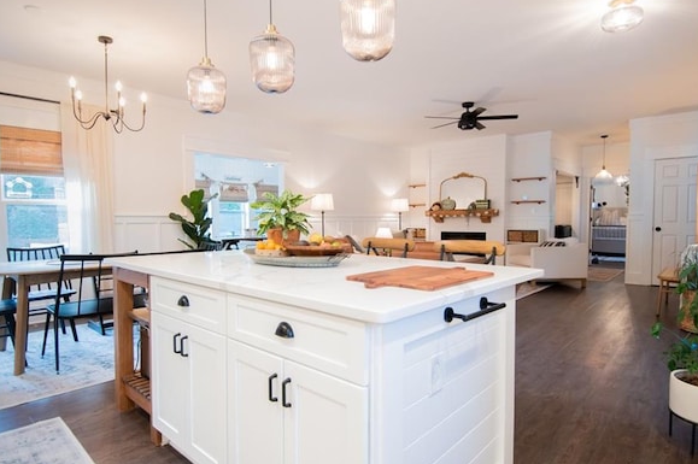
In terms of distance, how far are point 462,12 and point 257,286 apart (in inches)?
112

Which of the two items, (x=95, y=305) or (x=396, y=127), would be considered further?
(x=396, y=127)

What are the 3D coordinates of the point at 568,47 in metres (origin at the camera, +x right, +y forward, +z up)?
(2.03, 3.77, 1.71)

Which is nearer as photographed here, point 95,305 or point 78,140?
point 95,305

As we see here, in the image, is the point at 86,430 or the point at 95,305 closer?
the point at 86,430

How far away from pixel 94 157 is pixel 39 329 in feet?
6.30

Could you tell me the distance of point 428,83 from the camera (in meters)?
4.77

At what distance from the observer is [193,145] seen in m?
5.42

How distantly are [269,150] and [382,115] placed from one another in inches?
72.9

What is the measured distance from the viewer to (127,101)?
4.76 metres

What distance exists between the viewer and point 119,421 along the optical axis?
222 cm

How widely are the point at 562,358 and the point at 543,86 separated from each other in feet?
10.9

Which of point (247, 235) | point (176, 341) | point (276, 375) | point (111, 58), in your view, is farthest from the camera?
point (247, 235)

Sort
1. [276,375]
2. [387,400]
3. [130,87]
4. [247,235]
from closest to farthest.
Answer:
[387,400]
[276,375]
[130,87]
[247,235]

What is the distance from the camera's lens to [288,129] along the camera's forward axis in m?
6.69

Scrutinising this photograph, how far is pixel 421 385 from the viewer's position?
117 centimetres

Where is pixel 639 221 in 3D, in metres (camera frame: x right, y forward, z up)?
(4.86, 6.76, 0.18)

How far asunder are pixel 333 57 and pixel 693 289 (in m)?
3.38

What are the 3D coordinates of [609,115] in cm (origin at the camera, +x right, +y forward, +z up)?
(406, 633, 182)

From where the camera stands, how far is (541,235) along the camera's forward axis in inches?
300

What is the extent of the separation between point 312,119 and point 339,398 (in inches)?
230

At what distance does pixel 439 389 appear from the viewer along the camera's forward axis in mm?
1244

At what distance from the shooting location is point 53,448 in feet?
6.34
